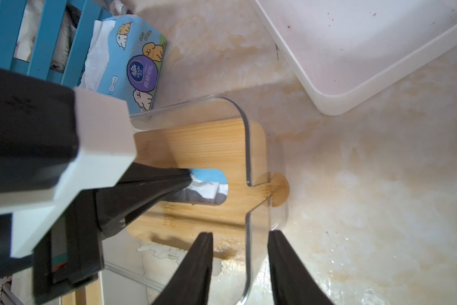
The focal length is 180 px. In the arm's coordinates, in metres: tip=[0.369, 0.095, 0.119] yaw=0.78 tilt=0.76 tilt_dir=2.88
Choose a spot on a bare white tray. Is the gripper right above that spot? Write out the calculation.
Bare white tray: at (366, 44)
Going straight down, the gripper lands at: (281, 213)
Gap right in the image ≈ 0.088 m
Gap up in the image ≈ 0.151 m
Image right, in the arm's axes = (cos(yaw), sin(yaw)) = (cos(0.78), sin(0.78)) = (0.711, 0.703)
Image up, in the arm's axes = (-sin(yaw), cos(yaw)) = (-0.703, 0.711)
Move = gap right · image right + gap up · image up = 0.088 · (0.711, 0.703) + 0.151 · (-0.703, 0.711) = (-0.044, 0.169) m
Goal = tip + move = (0.369, 0.095) + (-0.044, 0.169) = (0.325, 0.264) m
Distance to move = √((-0.044)² + 0.169²) = 0.175 m
Lined up (within 0.02 m)? 0.175 ≥ 0.02, so no
